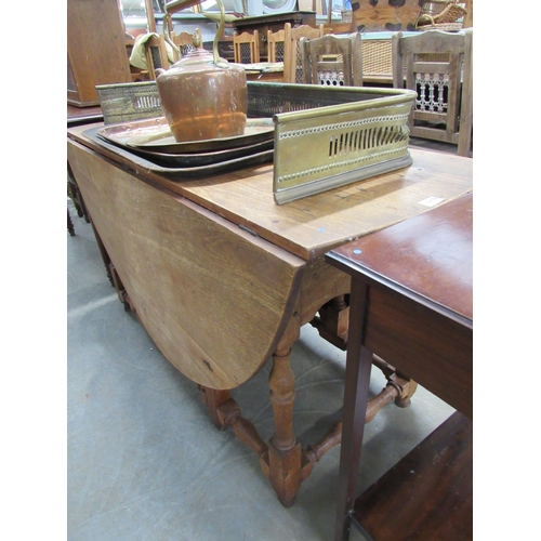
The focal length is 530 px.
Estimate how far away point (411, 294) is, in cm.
103.1
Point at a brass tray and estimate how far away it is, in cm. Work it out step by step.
Position in the image: (187, 169)
Edges: (83, 134), (272, 160)
Size in pixels = sqrt((272 - 83)^2 + (160 - 134)^2) = 191 px
Physical size ≈ 58.2 cm
Depth = focal length * physical size / size in pixels = 530 * 58.2 / 191 = 161.5 cm
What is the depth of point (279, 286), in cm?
126.0
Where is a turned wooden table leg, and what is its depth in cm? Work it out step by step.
Position in the image: (284, 430)
Edges: (281, 347), (286, 505)
Size in pixels = sqrt((286 - 281)^2 + (505 - 347)^2) = 158 px
Physical size ≈ 52.0 cm
Depth = focal length * physical size / size in pixels = 530 * 52.0 / 158 = 174.4 cm
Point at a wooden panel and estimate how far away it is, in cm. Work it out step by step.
Position in the image: (189, 274)
Edges: (68, 144), (269, 354)
Size in pixels = sqrt((269 - 68)^2 + (354 - 144)^2) = 291 px
Physical size ≈ 89.5 cm
Depth = focal length * physical size / size in pixels = 530 * 89.5 / 291 = 163.0 cm
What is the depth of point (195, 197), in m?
1.528
